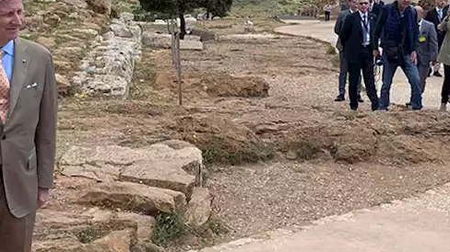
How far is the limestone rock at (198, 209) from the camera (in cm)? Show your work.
Edge pixels: (204, 186), (193, 228)
Physical span ≈ 35.7 cm
Apparent span = √((204 − 193)² + (228 − 186)²) = 43 px
Focal length ≈ 780 px
Depth = focal length × physical span ÷ apparent span = 780 × 35.7 ÷ 43 = 647.6 cm
